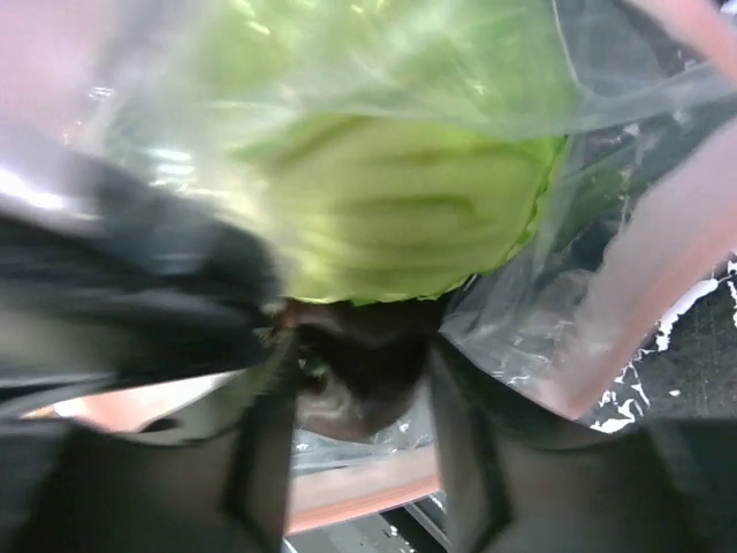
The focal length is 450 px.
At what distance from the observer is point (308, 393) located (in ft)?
0.377

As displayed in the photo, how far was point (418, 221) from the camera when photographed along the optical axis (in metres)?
0.111

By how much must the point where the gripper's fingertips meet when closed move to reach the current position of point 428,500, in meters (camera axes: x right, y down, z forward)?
(0.031, 0.094, 0.084)

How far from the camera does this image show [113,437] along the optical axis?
0.125ft

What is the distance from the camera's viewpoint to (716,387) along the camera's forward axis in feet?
0.418

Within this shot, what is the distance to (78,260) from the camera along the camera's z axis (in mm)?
42

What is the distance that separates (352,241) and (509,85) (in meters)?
0.054

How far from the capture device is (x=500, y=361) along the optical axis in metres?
0.171

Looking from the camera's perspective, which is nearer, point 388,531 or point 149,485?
point 149,485

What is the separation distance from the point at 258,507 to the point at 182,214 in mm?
47

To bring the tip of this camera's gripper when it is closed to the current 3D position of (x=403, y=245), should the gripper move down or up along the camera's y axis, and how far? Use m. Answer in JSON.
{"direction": "up", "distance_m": 0.028}

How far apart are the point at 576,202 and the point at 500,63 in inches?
1.95

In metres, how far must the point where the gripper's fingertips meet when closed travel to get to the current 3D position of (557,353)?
0.066

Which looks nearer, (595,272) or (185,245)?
(185,245)

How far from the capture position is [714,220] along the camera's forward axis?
114 millimetres

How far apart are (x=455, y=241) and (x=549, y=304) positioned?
0.179 ft

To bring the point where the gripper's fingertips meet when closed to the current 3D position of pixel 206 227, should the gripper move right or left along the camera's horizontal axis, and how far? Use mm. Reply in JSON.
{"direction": "left", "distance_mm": 17}

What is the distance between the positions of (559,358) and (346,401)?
7.7cm

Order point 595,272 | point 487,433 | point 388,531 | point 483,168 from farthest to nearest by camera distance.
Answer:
point 388,531 → point 595,272 → point 483,168 → point 487,433

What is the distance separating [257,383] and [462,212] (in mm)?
63

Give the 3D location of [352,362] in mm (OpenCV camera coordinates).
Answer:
(-6, 23, 128)

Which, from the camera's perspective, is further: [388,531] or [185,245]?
[388,531]

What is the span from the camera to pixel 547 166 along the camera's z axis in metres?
0.118

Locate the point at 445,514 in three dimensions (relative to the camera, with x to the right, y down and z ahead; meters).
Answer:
(0.016, 0.053, 0.102)

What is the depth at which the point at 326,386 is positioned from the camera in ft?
0.427

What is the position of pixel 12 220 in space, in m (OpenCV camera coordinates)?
(-0.032, -0.005, 0.040)

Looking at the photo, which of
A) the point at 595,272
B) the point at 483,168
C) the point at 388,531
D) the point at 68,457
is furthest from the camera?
the point at 388,531
